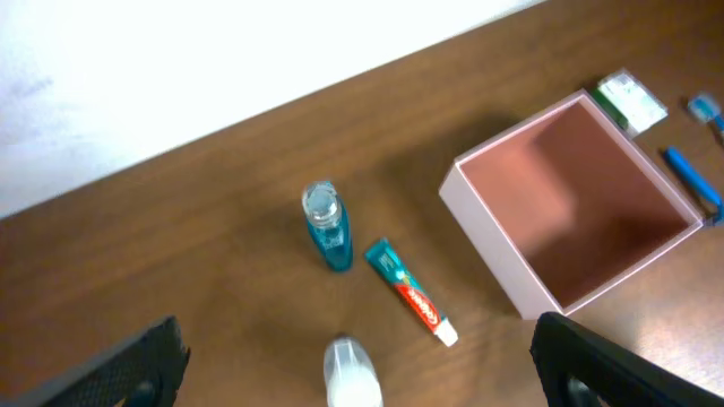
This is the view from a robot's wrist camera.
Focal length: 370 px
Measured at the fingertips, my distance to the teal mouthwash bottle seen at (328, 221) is 222mm.
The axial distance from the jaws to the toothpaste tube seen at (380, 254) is 317mm.
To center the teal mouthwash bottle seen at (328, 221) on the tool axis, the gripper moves 29mm to the left and 79mm down.
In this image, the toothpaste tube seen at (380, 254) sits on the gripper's right.
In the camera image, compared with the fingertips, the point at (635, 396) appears lower.
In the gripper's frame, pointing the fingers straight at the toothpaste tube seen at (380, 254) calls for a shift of 22mm to the right and 189mm down.
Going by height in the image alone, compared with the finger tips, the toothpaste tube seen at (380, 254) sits higher.
